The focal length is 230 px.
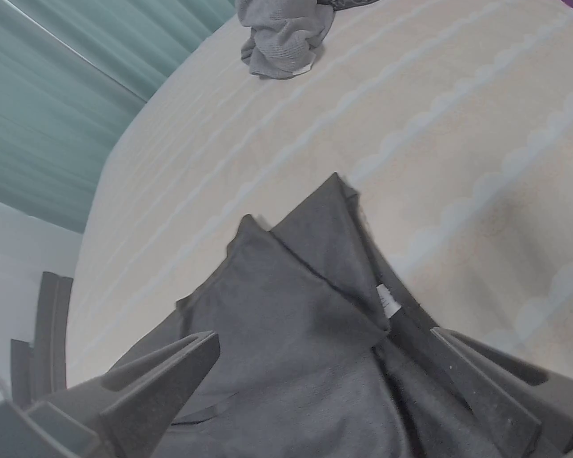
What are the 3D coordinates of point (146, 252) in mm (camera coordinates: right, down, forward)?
(-231, 39, 353)

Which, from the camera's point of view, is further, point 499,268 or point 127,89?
point 127,89

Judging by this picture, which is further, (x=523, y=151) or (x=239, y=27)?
(x=239, y=27)

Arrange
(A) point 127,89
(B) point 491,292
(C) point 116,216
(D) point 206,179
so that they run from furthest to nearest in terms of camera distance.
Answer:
(A) point 127,89 → (C) point 116,216 → (D) point 206,179 → (B) point 491,292

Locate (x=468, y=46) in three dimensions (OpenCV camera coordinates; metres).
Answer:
(0.173, -0.180, 0.142)

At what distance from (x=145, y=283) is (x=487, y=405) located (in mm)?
395

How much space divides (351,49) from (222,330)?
0.348m

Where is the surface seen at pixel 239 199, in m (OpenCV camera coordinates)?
(-0.051, -0.032, 0.249)

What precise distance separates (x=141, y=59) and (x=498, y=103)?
1.686 metres

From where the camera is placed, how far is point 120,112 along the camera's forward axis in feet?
4.252

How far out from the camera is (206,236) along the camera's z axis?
0.264 meters

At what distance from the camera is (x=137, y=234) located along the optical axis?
402 millimetres

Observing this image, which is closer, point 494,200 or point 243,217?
point 494,200

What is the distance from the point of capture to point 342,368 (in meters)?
0.131

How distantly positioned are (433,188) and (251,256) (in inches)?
6.17

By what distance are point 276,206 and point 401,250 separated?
0.119 metres

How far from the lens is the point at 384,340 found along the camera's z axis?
0.122 meters

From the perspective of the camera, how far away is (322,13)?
0.284 meters

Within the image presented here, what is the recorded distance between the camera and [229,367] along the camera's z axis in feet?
0.608

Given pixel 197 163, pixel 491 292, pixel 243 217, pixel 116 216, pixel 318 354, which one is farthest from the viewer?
pixel 116 216

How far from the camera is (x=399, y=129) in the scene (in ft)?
0.537

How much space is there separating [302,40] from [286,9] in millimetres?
66

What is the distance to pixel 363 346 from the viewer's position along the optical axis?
128 mm
